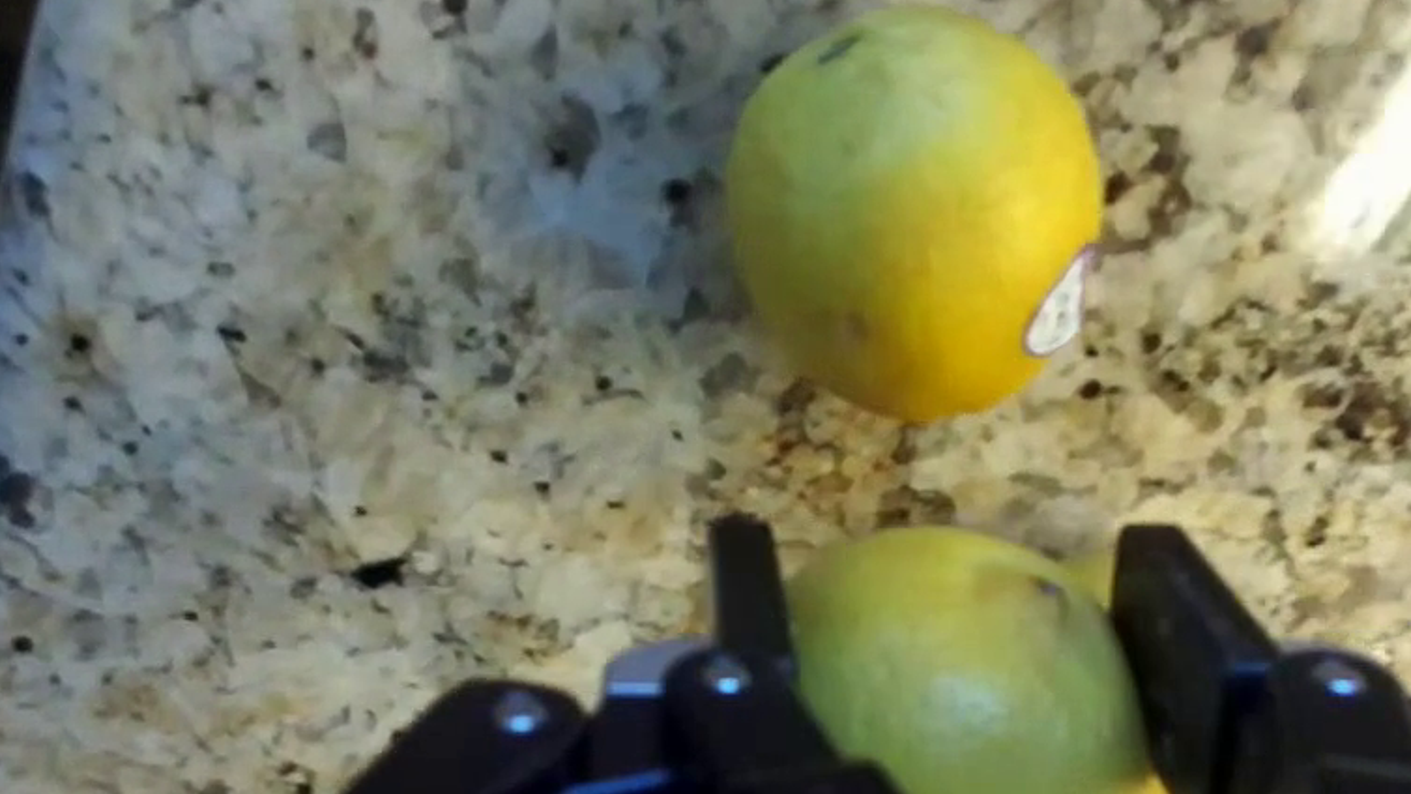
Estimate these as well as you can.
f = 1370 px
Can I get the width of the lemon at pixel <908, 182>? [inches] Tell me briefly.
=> Side to side, the width of the lemon at pixel <908, 182> is about 2.2 in.
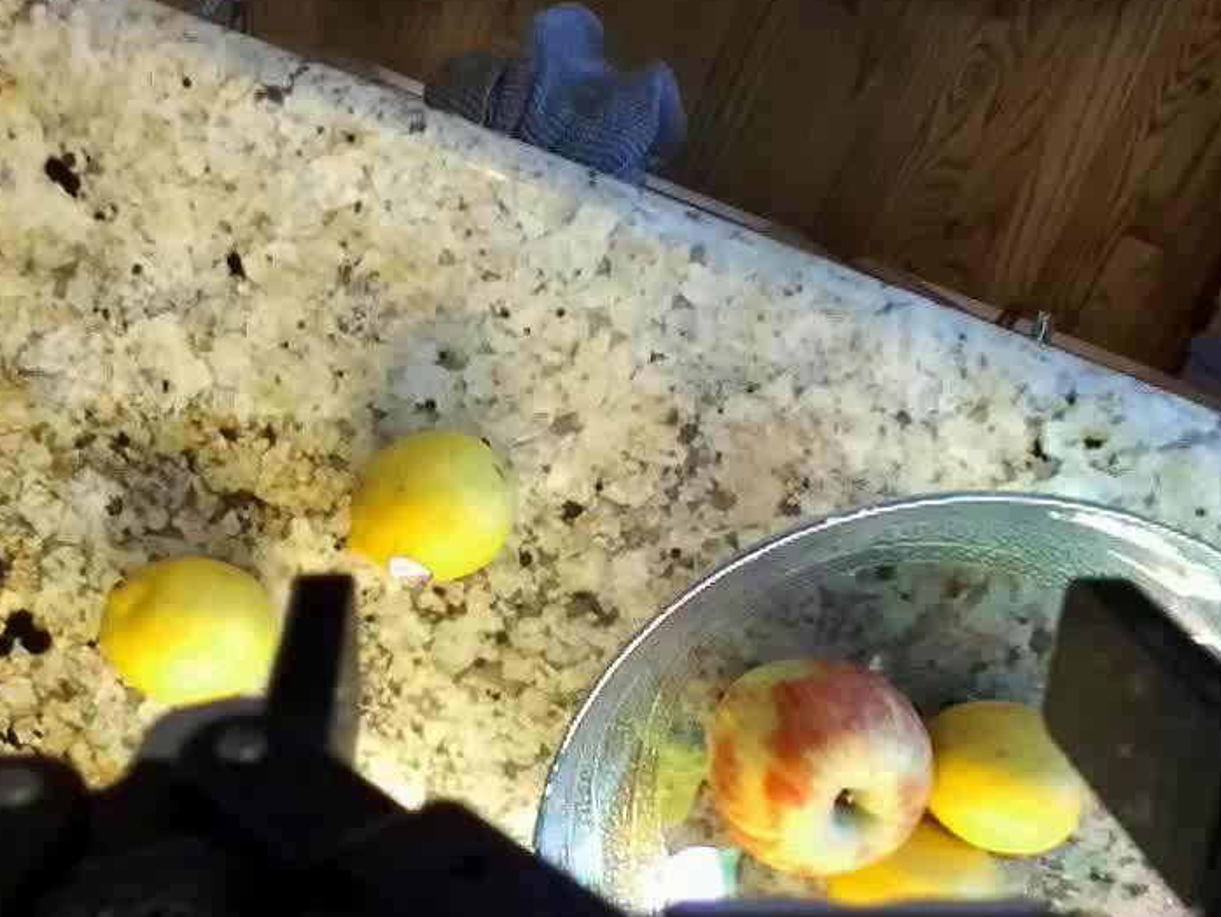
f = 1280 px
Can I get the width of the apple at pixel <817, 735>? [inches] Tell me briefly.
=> Side to side, the width of the apple at pixel <817, 735> is about 3.2 in.
